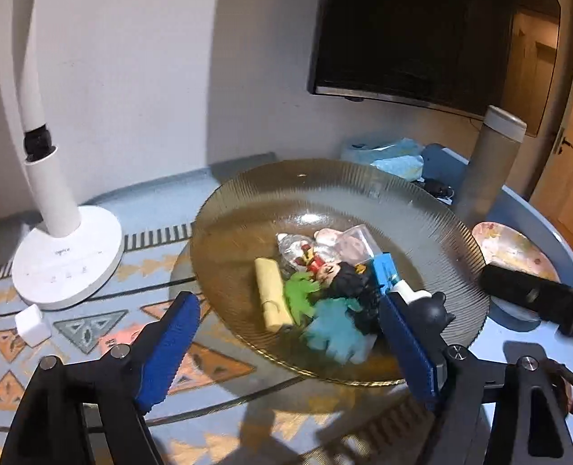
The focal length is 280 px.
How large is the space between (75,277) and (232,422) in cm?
19.7

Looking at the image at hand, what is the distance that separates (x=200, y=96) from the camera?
305 millimetres

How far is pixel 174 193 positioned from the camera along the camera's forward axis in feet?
1.160

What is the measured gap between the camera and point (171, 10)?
21.8 centimetres

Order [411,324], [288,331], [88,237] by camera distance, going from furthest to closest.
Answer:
1. [88,237]
2. [288,331]
3. [411,324]

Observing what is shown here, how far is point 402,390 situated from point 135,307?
24.4 cm

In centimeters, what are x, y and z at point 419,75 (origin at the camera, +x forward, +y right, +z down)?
(29.7, 17.9, -20.8)

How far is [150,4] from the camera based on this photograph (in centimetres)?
20.1

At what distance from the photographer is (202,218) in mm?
225

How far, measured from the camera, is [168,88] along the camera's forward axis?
281 millimetres

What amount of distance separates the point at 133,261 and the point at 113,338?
0.345 ft

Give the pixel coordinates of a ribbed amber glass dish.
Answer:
[223, 209]

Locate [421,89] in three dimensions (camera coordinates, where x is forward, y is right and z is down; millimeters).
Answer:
(313, 187, -196)

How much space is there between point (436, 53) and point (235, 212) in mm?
346

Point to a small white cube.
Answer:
(34, 326)

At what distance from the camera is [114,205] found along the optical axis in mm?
319

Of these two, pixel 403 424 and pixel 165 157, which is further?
pixel 165 157

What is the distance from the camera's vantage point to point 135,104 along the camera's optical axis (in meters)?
0.274

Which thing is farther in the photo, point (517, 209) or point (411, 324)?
point (517, 209)
